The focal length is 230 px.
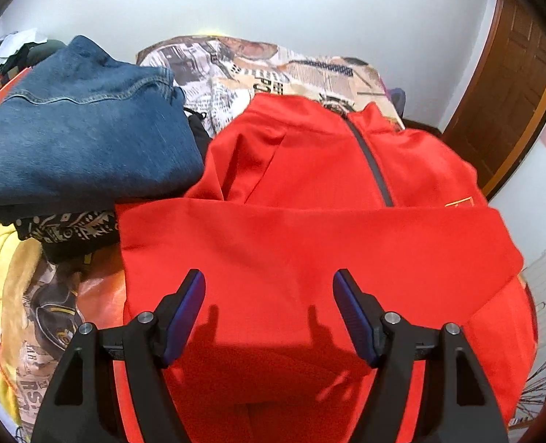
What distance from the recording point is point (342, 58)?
0.588m

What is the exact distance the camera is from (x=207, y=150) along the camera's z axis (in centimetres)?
19.7

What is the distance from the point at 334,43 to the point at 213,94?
122.9 centimetres

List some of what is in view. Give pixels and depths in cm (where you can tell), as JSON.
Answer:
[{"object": "wooden door", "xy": [502, 90]}, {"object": "red zip jacket", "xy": [305, 170], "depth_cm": 24.8}, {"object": "black patterned garment", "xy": [68, 228]}, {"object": "printed bedcover", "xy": [268, 68], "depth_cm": 49.4}]

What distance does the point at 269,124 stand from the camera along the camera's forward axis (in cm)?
25.1

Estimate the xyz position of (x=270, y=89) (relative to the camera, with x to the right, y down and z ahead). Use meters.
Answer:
(-0.004, -0.298, 0.446)

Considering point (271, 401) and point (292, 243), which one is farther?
point (292, 243)

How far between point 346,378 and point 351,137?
0.257 metres

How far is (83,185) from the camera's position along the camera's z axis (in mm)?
125

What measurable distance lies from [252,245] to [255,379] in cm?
10.9

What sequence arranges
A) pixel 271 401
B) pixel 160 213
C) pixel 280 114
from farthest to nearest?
1. pixel 280 114
2. pixel 160 213
3. pixel 271 401

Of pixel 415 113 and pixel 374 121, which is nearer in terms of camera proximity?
pixel 374 121

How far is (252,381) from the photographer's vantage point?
0.424 feet

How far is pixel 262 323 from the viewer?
161 mm

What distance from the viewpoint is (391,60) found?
1.135m

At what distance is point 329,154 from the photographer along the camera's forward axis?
9.79 inches

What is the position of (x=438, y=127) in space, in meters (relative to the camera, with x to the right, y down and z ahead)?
(1.709, -0.955, 1.691)

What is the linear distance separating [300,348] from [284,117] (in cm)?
24.5
